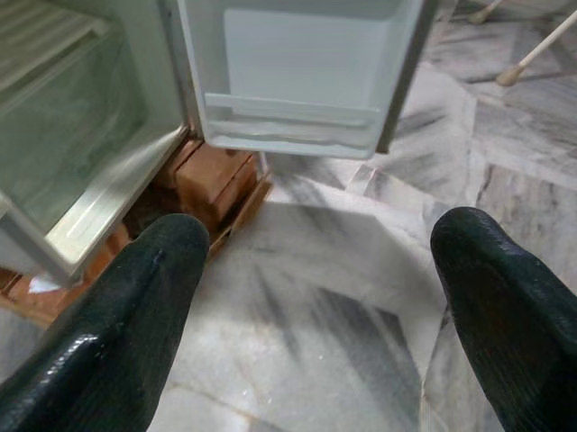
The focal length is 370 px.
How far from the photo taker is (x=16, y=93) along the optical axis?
524 millimetres

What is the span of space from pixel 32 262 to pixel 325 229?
64.3 centimetres

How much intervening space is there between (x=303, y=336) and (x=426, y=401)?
0.925 ft

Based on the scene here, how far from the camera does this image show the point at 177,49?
24.56 inches

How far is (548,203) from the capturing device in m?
1.08

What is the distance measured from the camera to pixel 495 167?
1.16 metres

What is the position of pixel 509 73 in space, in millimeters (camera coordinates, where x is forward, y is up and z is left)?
(1429, 546, -864)

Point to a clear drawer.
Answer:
(63, 116)

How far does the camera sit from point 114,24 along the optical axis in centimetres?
63.1

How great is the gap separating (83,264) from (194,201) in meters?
0.29

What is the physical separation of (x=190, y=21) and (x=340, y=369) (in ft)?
2.31

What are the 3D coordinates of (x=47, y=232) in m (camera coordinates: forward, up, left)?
(0.632, -0.034, 0.416)

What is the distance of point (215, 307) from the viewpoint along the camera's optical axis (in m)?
0.84

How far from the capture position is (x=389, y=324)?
2.753 ft

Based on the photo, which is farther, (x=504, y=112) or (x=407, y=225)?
(x=504, y=112)

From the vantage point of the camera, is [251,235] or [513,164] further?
[513,164]

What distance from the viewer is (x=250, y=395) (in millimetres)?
735

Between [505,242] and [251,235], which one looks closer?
[505,242]
